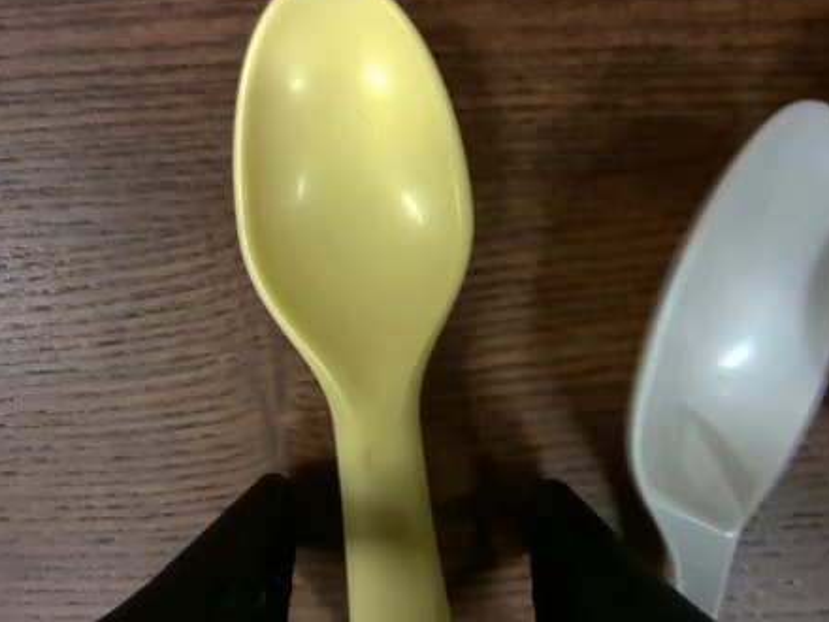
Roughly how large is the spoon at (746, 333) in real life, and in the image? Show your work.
Real size ≈ 7.6 cm
Edges: (673, 565), (819, 102)
Apparent size = √((819 - 673)² + (565 - 102)²) = 485 px
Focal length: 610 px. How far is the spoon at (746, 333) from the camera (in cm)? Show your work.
Distance from the camera = focal length × real size / apparent size = 610 × 7.6 / 485 = 9.6 cm
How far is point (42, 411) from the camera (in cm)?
9.7
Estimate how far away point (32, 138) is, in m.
0.094
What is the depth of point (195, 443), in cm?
9.8
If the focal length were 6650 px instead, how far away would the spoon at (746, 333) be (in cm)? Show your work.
Distance from the camera = focal length × real size / apparent size = 6650 × 7.6 / 485 = 104.2 cm
